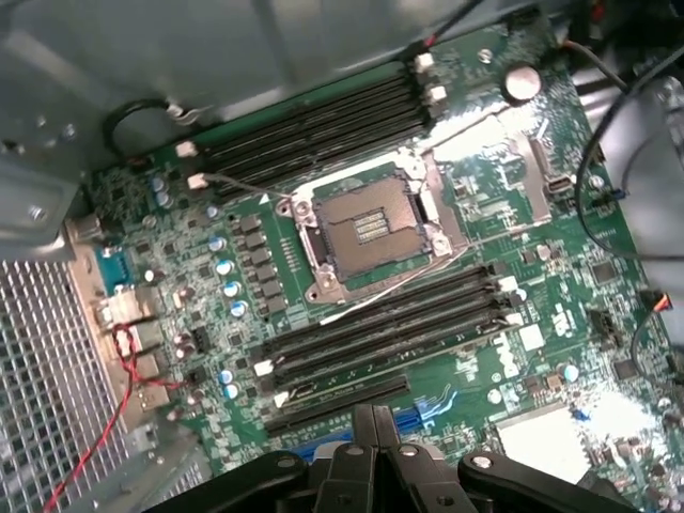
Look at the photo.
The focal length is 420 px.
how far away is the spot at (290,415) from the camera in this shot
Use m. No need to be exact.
0.26 m
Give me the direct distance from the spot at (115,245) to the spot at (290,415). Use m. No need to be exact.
0.15 m
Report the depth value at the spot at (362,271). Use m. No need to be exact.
0.26 m
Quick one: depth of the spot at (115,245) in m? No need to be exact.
0.26 m
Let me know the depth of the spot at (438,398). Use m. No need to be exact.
0.25 m
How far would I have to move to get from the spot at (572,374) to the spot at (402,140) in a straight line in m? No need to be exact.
0.17 m
